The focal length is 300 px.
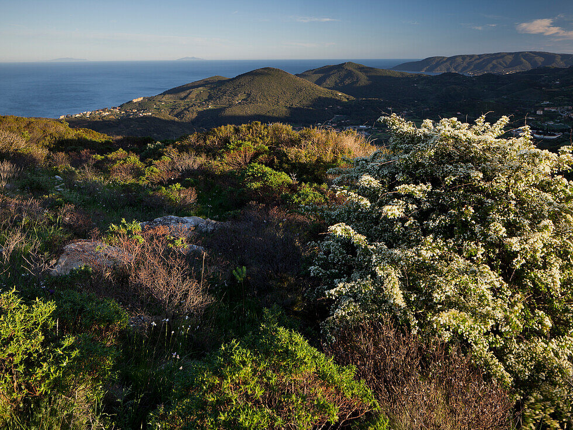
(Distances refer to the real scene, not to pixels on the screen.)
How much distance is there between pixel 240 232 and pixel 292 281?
5.83 feet

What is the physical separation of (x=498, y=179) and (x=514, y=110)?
161ft

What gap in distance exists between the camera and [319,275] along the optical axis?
11.4 ft

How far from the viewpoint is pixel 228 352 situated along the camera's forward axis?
2003mm

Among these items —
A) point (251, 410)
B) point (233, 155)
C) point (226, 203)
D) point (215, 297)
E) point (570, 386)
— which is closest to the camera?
point (251, 410)

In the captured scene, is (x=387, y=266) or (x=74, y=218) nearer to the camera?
(x=387, y=266)

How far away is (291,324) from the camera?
3190mm

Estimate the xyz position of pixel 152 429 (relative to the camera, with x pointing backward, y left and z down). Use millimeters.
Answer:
(-1709, 763, 1220)

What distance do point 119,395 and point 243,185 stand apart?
6.53 meters

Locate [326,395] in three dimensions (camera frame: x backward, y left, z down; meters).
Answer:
(-1.86, -0.25, 1.11)

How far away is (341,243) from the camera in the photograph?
366cm

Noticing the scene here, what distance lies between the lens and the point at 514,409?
2.46 meters

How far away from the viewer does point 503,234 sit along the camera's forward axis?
2.62 metres

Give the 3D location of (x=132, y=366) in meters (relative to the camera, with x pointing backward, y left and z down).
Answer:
(-2.63, 1.35, 1.33)

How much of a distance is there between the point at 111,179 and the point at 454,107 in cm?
4794

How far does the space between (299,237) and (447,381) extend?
274 centimetres

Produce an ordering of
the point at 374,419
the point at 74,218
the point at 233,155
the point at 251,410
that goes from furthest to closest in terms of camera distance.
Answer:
1. the point at 233,155
2. the point at 74,218
3. the point at 374,419
4. the point at 251,410

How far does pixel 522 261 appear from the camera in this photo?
265cm

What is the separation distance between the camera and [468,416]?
2.03 meters

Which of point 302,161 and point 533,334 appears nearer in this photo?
point 533,334

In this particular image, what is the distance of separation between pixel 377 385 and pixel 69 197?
7674 millimetres

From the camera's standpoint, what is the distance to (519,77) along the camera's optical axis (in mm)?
75990

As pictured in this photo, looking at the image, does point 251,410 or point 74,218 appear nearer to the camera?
point 251,410
